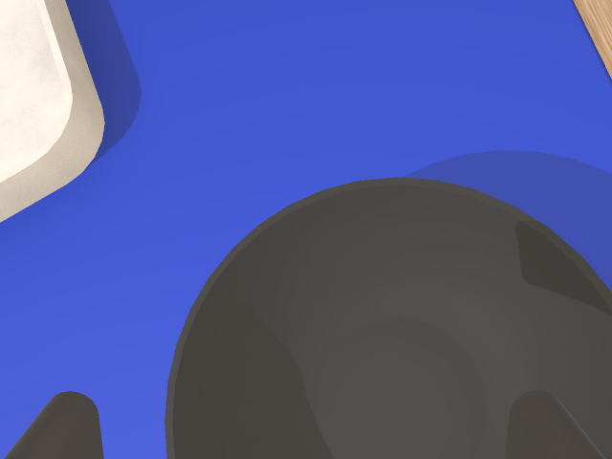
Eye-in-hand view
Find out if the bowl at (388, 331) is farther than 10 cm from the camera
Yes
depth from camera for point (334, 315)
~22.5 cm
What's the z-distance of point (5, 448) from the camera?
~25.4 cm
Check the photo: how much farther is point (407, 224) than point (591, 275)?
~3.8 cm
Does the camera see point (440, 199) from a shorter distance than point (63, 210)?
Yes
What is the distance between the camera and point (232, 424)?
~20.6 cm
